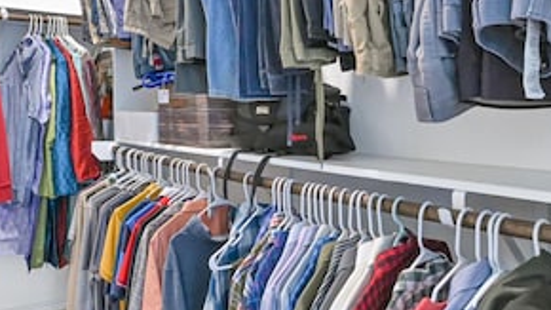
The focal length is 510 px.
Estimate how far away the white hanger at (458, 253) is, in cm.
95.6
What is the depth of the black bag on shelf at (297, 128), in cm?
160.0
